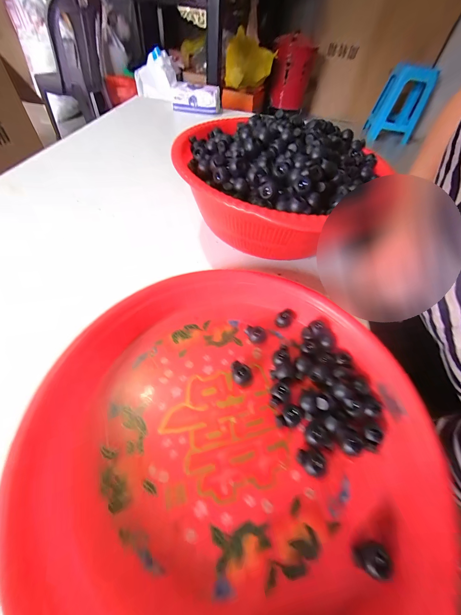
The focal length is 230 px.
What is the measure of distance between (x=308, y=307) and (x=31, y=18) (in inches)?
102.99

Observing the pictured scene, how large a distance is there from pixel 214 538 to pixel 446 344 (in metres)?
0.23

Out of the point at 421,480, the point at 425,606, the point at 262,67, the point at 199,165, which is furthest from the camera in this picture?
the point at 262,67

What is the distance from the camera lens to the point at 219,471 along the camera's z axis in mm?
150

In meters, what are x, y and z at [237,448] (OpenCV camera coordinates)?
(0.005, 0.096, 0.158)

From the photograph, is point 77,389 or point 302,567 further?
point 77,389

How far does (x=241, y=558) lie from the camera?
5.04 inches

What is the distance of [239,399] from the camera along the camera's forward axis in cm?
17.7

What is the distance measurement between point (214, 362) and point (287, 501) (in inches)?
4.04

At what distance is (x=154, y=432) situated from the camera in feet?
0.53

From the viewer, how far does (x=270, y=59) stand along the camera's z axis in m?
1.82

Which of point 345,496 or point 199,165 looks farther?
point 199,165

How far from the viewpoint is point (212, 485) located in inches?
5.74

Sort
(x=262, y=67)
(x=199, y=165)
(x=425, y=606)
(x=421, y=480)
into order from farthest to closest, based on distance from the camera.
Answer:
(x=262, y=67) > (x=199, y=165) > (x=421, y=480) > (x=425, y=606)

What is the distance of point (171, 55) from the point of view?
186.5 cm

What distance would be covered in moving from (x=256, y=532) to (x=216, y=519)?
0.081 feet

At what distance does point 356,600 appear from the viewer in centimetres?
12.0

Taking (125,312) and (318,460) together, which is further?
(125,312)

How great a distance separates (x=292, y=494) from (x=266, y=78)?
8.791ft

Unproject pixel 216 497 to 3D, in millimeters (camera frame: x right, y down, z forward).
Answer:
(-8, 117, 142)

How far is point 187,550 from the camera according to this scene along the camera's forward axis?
0.421 feet

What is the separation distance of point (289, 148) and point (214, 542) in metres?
0.29

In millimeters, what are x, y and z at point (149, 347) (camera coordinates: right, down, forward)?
(-70, 34, 199)
